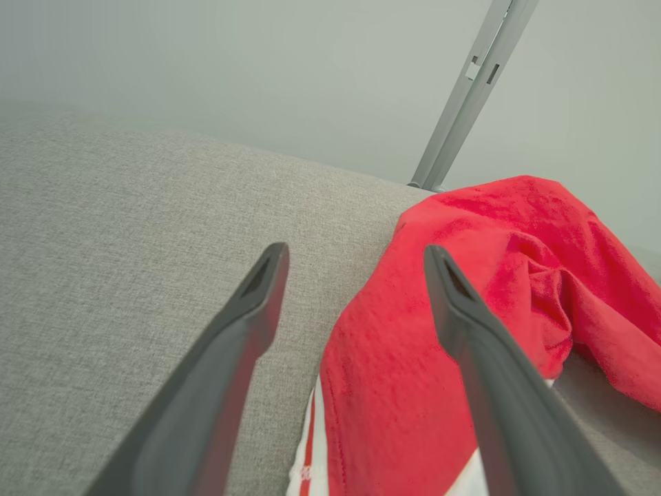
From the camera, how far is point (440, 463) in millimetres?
136

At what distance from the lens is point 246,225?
0.260m

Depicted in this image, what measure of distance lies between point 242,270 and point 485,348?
7.08 inches

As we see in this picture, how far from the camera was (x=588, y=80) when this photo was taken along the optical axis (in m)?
0.593

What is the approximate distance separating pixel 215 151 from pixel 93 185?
125 millimetres

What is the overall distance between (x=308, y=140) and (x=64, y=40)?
45.1 centimetres

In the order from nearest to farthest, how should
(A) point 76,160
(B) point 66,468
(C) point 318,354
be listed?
(B) point 66,468
(C) point 318,354
(A) point 76,160

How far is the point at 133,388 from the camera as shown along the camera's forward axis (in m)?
0.159

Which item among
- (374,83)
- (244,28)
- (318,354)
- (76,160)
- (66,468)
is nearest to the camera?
(66,468)

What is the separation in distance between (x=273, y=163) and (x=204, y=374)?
32.4 centimetres

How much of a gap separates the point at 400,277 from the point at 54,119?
1.181ft

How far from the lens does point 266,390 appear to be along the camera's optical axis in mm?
173

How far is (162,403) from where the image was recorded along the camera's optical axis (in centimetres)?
6.0

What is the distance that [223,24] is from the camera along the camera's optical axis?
1.784ft

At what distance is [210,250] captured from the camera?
0.232 meters

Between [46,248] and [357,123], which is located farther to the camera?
[357,123]

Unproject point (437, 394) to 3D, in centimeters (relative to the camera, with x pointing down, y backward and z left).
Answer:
(6.5, -14.9, -4.8)

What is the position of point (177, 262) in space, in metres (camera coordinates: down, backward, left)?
(0.009, -0.217, 0.097)

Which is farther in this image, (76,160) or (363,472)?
(76,160)

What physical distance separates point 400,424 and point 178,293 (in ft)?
0.461

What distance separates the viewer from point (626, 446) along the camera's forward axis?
200 mm

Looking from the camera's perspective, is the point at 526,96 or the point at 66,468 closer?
the point at 66,468

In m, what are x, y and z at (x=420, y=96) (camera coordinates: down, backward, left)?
(-0.284, -0.614, -0.169)
